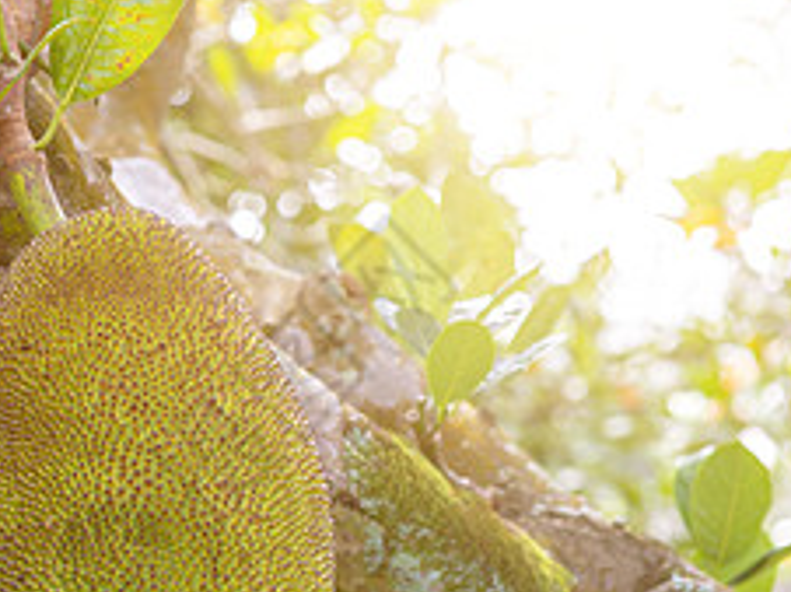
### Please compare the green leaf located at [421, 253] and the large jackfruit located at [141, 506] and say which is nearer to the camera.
Pretty sure it's the large jackfruit.

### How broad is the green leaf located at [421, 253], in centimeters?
About 4.3cm across.

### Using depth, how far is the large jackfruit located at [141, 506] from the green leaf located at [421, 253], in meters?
The distance is about 0.412m.

